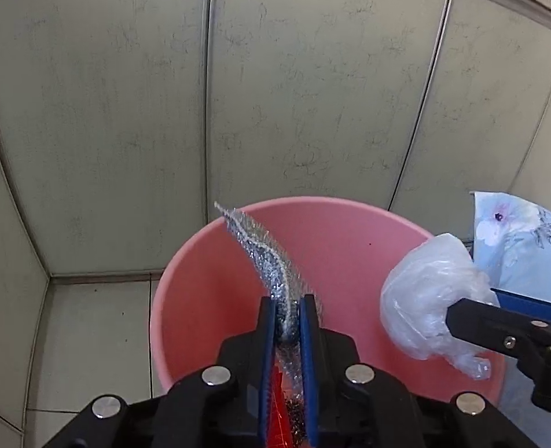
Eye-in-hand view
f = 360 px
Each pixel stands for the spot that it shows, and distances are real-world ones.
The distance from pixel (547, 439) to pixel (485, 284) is 0.128 m.
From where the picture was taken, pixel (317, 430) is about 0.066 m away.
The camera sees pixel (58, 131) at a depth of 0.500 m.
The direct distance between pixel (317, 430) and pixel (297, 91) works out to 0.553 m.
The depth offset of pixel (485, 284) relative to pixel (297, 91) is -0.403 m.
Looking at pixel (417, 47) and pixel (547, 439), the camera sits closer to pixel (547, 439).
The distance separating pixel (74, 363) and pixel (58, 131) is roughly 0.443 m.
